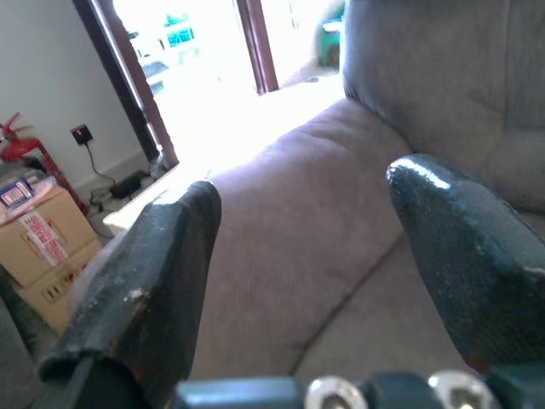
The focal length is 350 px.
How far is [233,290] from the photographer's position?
382 millimetres

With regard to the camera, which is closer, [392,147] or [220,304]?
[220,304]

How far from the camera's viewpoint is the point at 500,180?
20.29 inches

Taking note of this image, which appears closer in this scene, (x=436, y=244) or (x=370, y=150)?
(x=436, y=244)

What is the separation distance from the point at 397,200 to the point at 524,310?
0.152 ft

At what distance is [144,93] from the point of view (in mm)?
997

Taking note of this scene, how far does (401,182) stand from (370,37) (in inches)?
23.52

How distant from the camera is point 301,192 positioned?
1.577 ft

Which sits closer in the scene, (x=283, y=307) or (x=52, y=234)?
(x=283, y=307)

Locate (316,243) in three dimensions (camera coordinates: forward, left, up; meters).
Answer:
(0.445, -0.059, -0.056)

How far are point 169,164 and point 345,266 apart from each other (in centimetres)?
82.9

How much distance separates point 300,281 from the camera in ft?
1.364

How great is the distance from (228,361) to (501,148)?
478 millimetres

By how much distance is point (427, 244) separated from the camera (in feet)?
0.268

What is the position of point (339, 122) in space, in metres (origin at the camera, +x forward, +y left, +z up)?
(0.618, -0.123, 0.138)

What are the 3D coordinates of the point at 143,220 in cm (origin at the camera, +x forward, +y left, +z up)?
(6.9, 2.5, -0.4)

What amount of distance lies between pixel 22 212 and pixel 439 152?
0.989 metres

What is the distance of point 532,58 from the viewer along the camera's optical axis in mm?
464

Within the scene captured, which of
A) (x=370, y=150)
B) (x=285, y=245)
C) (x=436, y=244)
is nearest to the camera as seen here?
(x=436, y=244)

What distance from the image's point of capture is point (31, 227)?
925 mm

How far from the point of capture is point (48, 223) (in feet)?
3.122

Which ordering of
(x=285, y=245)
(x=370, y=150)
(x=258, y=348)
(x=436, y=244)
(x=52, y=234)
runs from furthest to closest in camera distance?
(x=52, y=234) → (x=370, y=150) → (x=285, y=245) → (x=258, y=348) → (x=436, y=244)

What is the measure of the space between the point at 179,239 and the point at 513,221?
0.061 metres
